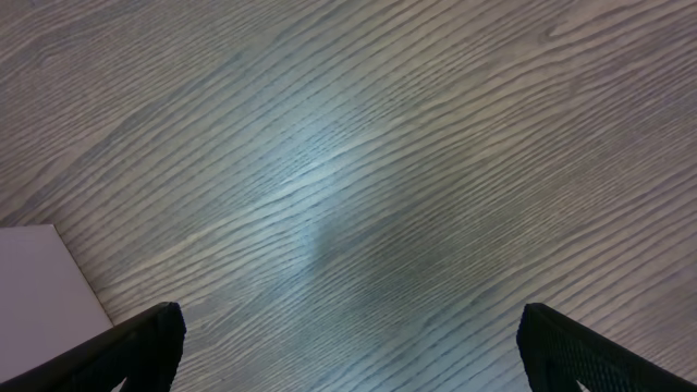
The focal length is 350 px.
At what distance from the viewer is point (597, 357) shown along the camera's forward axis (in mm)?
65

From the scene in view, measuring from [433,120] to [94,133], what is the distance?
0.299 meters

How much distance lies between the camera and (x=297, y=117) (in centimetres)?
30.8

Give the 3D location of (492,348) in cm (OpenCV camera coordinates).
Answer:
(12.8, 13.5, 30.6)

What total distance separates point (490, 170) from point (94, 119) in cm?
35.1

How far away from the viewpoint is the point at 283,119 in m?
0.308

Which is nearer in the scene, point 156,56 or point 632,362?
point 632,362

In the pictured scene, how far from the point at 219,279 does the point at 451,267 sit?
20.2cm

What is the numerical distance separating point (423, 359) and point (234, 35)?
328mm

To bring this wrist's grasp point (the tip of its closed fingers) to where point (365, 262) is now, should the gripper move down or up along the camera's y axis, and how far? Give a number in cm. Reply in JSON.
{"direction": "down", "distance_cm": 2.5}

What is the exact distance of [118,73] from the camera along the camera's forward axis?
309 millimetres

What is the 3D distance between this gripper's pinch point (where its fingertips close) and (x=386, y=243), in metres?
0.215

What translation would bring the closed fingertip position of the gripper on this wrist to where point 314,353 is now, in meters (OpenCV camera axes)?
(-0.027, 0.103, 0.211)

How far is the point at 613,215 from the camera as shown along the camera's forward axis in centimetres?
30.7

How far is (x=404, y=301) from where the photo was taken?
0.306 metres

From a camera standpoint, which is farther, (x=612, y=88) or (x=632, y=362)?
(x=612, y=88)

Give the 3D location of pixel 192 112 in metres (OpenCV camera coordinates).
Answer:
(-0.134, -0.072, 0.309)

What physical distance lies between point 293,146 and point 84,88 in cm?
19.3

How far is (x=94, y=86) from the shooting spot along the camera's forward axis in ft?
1.015

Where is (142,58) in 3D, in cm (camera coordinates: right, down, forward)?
(-18.0, -12.0, 31.0)

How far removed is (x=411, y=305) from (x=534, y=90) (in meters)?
0.216

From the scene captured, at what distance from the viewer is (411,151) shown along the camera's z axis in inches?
12.11

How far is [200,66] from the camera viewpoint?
309 millimetres

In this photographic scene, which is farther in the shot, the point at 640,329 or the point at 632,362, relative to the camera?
the point at 640,329

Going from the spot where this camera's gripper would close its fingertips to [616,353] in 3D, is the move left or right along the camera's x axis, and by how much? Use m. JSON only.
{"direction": "right", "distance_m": 0.050}
